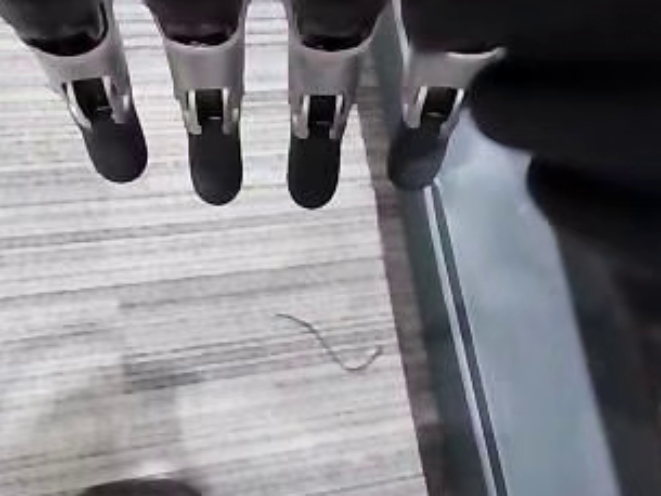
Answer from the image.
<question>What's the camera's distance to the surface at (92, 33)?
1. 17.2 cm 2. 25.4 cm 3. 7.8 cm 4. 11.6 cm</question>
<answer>4</answer>
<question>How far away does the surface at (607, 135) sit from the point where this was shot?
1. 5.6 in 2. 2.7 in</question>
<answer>2</answer>
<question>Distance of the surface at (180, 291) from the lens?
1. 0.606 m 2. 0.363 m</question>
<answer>1</answer>
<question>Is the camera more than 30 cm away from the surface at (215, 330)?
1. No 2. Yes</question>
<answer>2</answer>
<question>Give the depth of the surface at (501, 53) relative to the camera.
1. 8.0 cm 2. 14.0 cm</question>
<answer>1</answer>
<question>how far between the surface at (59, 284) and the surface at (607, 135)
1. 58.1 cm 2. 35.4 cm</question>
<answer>1</answer>
